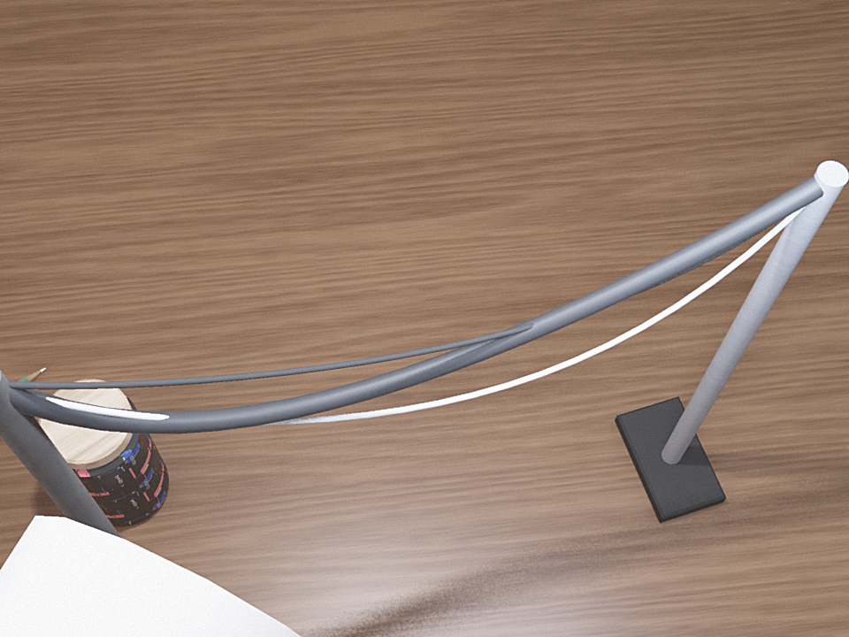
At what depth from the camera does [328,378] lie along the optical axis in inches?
38.35

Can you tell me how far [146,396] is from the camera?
963mm

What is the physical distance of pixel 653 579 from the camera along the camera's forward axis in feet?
2.951

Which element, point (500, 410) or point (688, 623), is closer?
point (688, 623)

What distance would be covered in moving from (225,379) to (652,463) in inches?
18.50

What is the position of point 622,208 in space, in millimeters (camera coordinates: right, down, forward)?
(180, -100, 1058)

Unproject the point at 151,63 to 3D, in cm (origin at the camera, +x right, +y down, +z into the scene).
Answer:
(-26.5, -24.8, 112.6)

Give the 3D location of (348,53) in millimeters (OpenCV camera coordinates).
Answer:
(-75, -259, 1136)

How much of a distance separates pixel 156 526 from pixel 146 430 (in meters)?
0.368

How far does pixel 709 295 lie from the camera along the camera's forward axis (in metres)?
1.017

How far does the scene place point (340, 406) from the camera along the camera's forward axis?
24.40 inches

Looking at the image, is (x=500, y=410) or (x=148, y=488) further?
(x=500, y=410)

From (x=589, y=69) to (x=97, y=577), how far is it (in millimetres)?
940

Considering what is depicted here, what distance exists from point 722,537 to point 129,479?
45.8cm

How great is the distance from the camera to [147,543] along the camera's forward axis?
0.906m

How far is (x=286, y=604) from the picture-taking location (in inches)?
34.87

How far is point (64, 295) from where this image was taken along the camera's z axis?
1006 mm

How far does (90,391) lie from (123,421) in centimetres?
27.0

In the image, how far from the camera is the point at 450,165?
3.531ft

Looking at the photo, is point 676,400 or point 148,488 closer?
point 148,488

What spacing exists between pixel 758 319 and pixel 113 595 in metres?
0.518
